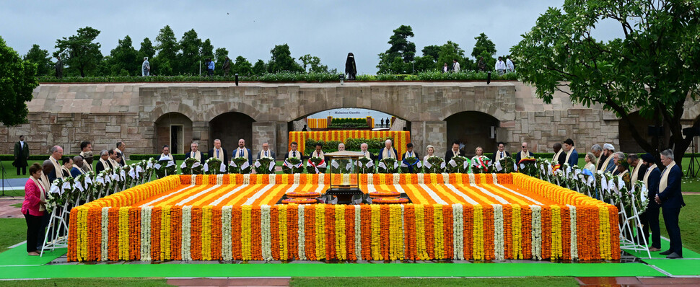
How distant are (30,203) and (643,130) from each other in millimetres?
28738

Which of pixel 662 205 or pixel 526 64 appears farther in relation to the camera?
pixel 526 64

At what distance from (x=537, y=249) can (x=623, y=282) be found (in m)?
1.29

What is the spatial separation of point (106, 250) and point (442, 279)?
14.6 feet

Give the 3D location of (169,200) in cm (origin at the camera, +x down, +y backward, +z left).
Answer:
(94, -916, 297)

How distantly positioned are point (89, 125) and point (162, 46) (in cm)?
2224

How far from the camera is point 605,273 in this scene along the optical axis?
6.78 metres

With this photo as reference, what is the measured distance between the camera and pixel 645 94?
13297 millimetres

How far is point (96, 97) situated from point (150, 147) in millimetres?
3887

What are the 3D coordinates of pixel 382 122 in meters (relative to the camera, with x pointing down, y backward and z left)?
(-1.56, -40.97, -2.41)

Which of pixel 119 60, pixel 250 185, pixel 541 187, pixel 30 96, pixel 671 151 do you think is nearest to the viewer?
pixel 671 151

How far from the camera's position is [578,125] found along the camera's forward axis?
25250 mm

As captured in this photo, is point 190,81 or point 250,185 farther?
point 190,81

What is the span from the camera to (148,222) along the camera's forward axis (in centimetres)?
754

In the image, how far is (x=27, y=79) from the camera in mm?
22312

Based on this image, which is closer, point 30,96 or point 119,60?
point 30,96

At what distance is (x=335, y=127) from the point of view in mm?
36719

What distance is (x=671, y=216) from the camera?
7.52 meters

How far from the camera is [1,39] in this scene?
21359 millimetres

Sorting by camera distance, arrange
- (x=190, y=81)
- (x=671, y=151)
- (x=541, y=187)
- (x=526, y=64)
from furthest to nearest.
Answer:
(x=190, y=81), (x=526, y=64), (x=541, y=187), (x=671, y=151)

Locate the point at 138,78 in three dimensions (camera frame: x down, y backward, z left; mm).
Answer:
(-3241, -27672, 10512)

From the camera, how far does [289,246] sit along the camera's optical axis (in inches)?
297

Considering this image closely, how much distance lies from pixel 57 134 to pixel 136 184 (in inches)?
671
